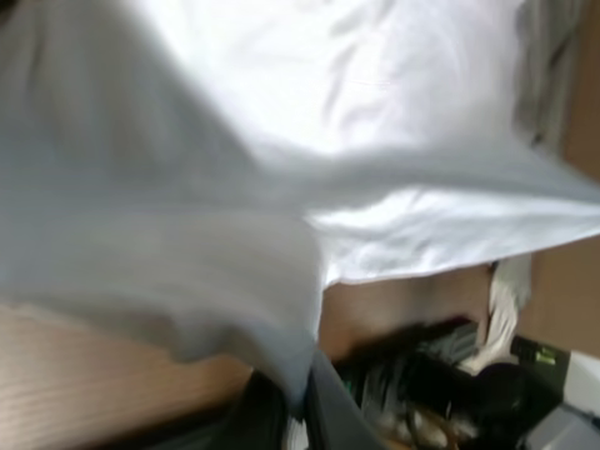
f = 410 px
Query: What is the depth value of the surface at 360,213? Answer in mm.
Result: Around 344 mm
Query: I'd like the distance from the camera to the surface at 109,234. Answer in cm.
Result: Around 20 cm
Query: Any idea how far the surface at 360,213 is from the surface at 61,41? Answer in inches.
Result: Around 9 in
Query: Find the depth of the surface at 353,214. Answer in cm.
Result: Around 34 cm
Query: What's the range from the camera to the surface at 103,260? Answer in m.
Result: Around 0.20 m
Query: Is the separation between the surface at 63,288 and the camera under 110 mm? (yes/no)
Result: No
